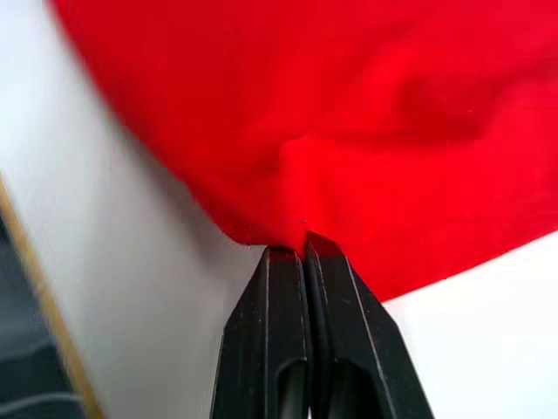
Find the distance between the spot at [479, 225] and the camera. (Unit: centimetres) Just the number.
12.8
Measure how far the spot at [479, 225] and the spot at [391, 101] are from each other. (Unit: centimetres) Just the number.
5.9
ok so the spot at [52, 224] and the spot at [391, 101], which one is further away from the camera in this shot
spot at [391, 101]
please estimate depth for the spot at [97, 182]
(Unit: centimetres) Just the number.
12.1
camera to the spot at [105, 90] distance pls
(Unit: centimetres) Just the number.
12.2
